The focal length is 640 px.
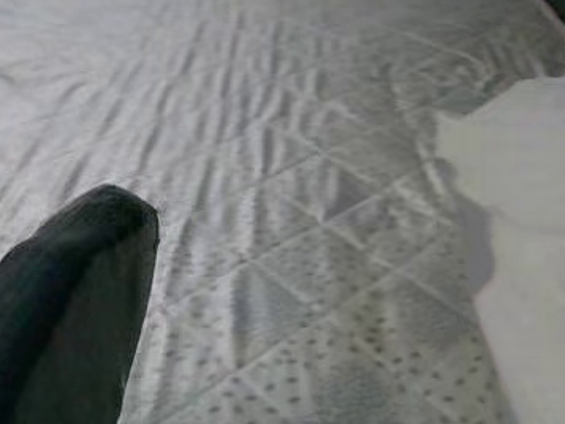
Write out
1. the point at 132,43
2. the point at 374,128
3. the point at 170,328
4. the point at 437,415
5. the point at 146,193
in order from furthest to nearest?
the point at 132,43 → the point at 374,128 → the point at 146,193 → the point at 170,328 → the point at 437,415

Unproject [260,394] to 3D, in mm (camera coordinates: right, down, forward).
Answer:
(-17, 145, 517)

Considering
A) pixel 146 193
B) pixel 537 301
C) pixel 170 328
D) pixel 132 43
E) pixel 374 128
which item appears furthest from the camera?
pixel 132 43

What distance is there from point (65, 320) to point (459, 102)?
88.1 centimetres

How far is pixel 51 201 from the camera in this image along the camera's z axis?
0.714 metres

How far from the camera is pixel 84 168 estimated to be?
2.509 feet

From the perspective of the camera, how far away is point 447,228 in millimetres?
678

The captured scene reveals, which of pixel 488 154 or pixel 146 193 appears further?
pixel 146 193

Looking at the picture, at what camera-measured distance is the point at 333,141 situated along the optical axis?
81.2 cm

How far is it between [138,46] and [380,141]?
17.86 inches

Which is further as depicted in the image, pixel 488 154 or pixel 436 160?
pixel 436 160

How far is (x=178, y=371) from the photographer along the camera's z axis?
1.760ft

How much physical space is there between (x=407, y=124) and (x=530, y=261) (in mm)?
406

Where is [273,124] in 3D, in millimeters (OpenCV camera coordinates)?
(-12, -115, 847)

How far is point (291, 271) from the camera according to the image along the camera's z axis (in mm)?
627

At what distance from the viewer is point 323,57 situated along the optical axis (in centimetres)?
100.4

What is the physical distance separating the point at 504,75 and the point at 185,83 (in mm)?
474

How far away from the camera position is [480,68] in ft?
3.184

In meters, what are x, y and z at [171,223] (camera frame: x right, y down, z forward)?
(-0.115, 0.012, 0.684)

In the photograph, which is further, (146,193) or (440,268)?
(146,193)

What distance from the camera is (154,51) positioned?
1026mm

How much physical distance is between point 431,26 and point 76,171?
25.90 inches

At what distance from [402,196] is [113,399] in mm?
655
